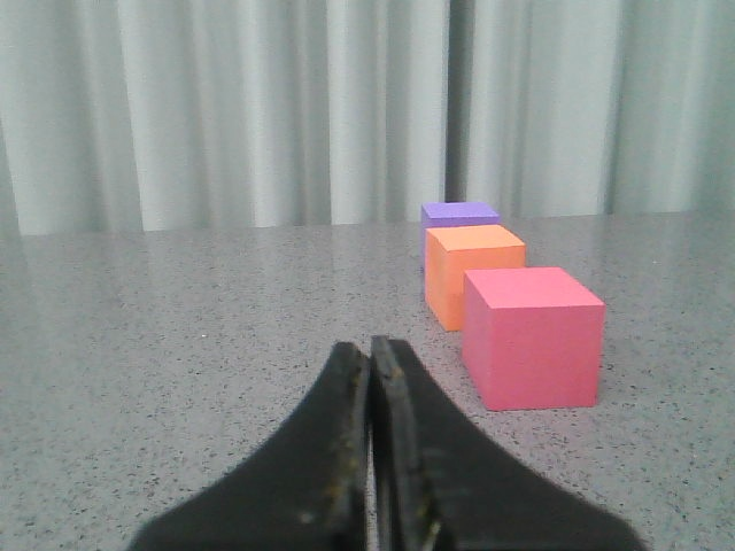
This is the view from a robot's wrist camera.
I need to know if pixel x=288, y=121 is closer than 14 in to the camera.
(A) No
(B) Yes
(A)
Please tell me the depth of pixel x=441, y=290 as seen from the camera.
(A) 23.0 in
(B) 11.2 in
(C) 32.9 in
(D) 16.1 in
(D)
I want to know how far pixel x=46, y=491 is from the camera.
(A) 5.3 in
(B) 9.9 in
(B)
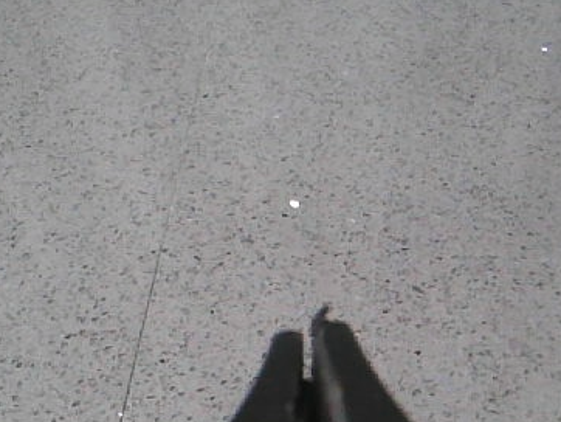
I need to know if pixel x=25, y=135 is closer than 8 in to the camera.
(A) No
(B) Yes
(A)
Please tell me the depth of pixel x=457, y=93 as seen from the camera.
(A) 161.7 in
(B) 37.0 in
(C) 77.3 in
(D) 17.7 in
(D)
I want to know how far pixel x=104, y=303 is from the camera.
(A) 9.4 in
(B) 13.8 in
(B)
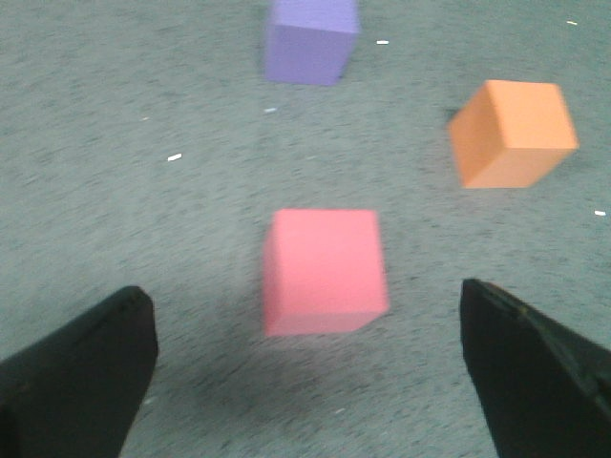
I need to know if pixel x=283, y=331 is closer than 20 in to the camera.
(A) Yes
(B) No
(A)
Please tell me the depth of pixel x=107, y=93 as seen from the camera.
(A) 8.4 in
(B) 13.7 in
(B)
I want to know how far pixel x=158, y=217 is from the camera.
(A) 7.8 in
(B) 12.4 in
(B)
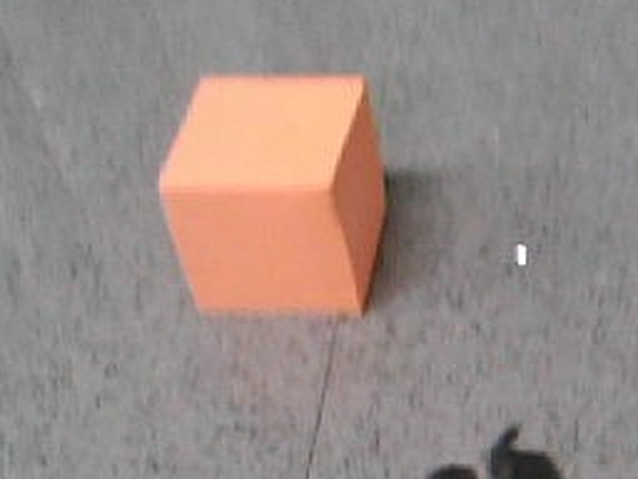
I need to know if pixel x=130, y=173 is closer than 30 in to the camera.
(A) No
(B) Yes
(B)
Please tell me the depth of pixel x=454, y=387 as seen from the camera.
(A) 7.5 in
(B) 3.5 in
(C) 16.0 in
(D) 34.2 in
(C)
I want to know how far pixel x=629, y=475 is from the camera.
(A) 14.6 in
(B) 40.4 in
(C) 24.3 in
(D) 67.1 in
(A)
